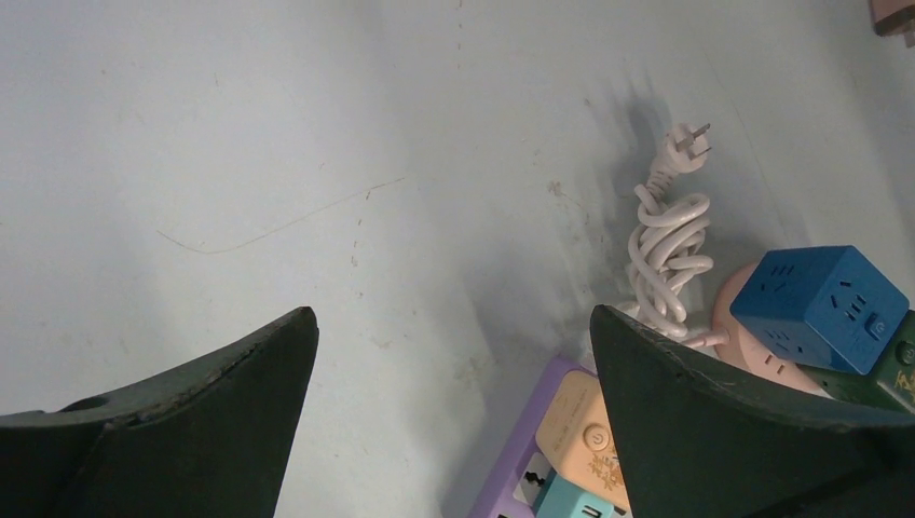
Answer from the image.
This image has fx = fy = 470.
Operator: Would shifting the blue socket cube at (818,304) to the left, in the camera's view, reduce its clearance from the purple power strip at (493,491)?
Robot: yes
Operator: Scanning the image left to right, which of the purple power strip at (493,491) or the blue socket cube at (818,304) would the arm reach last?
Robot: the blue socket cube
